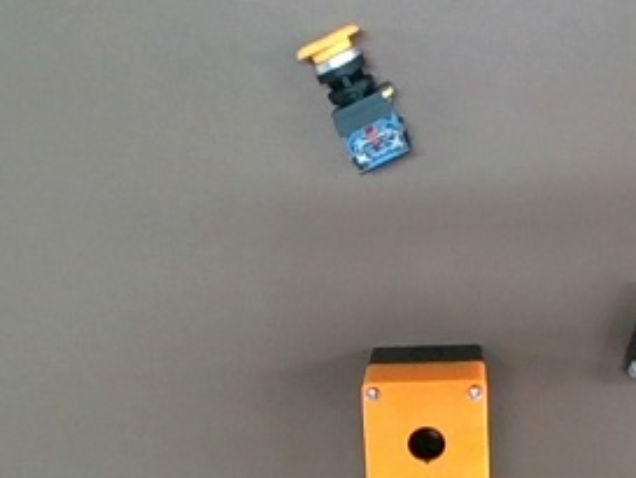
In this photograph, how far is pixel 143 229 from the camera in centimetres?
57.8

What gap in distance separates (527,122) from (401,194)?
8.7 centimetres

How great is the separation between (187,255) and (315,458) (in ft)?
0.509

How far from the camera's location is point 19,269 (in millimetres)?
596

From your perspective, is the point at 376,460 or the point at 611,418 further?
the point at 611,418

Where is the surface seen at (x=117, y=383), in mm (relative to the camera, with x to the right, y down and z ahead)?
(-125, 92, 604)

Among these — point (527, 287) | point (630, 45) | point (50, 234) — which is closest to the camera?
point (630, 45)

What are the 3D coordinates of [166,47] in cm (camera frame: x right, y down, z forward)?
(-8.6, -11.2, 55.0)

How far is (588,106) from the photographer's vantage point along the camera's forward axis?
1.704 feet

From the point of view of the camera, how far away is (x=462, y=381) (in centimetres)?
50.9

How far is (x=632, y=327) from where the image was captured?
546mm

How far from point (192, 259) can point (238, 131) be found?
0.086 m

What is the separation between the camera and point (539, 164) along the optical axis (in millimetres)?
531

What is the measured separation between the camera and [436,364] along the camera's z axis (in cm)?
53.9

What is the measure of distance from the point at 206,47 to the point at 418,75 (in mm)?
125

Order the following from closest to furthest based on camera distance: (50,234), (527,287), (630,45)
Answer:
(630,45), (527,287), (50,234)

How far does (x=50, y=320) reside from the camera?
0.601 m

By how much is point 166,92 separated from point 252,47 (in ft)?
0.191

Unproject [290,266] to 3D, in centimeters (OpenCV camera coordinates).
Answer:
(-1.5, 1.7, 56.9)

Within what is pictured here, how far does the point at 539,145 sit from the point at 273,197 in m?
0.164

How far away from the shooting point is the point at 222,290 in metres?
0.579

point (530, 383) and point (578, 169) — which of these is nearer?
point (578, 169)

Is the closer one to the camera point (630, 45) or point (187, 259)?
point (630, 45)
